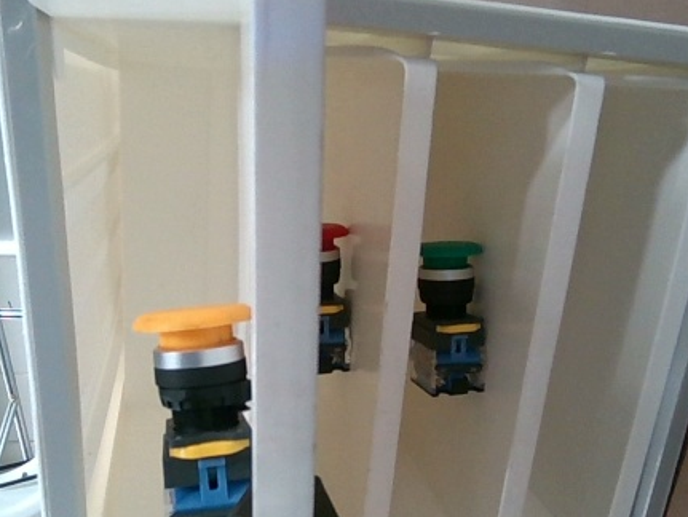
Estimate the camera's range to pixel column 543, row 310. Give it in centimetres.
26.9 centimetres
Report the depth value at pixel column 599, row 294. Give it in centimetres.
32.1 centimetres
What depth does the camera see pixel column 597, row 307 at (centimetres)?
32.3 centimetres
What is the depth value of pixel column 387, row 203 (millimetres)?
248 millimetres
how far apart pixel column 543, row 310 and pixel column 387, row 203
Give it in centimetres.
8.5 centimetres
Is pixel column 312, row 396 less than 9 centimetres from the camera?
no
